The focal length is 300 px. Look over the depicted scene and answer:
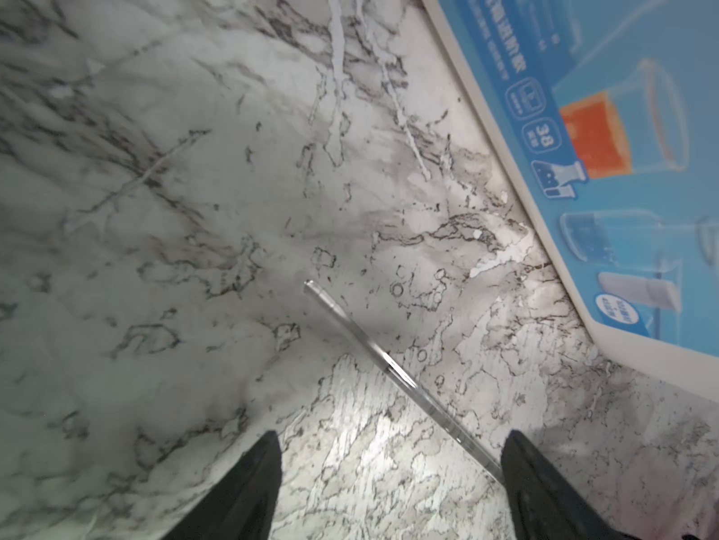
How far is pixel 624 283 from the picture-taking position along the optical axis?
0.378 feet

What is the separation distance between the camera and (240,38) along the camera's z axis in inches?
3.92

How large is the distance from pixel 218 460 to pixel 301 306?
0.179ft

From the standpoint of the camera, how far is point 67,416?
0.091 m

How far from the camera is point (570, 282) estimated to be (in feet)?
0.469

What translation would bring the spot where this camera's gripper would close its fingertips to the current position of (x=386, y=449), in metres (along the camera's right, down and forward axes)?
(0.003, 0.019, 0.035)

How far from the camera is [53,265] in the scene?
0.291 feet

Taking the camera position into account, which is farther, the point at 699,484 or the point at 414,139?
the point at 699,484

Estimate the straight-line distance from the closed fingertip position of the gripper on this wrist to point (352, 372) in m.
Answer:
0.033

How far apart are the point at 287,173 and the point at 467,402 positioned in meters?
0.124

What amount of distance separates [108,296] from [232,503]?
0.209ft

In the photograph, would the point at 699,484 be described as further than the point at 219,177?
Yes

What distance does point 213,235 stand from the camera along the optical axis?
0.330 feet

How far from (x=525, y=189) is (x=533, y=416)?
11.7 cm

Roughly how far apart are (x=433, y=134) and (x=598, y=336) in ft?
0.459

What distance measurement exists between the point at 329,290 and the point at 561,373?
14.8cm

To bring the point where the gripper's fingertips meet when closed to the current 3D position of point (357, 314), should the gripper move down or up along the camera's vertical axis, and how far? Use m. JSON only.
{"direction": "up", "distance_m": 0.036}

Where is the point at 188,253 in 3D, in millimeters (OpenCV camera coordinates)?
(-52, -5, 99)

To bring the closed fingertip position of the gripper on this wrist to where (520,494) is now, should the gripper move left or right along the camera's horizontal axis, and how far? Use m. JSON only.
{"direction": "right", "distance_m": 0.033}

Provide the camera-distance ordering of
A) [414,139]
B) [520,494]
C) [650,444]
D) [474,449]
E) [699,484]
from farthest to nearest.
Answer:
[699,484]
[650,444]
[474,449]
[414,139]
[520,494]

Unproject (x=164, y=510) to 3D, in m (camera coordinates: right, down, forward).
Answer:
(-0.061, 0.071, 0.101)

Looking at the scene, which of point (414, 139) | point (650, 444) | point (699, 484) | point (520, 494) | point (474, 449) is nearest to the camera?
point (520, 494)

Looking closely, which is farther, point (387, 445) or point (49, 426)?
point (387, 445)

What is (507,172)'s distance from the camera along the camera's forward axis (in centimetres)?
14.0

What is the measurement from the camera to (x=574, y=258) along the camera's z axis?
0.425ft

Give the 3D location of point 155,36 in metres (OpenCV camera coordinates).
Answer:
(-0.056, -0.061, 0.093)

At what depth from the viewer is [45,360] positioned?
89 mm
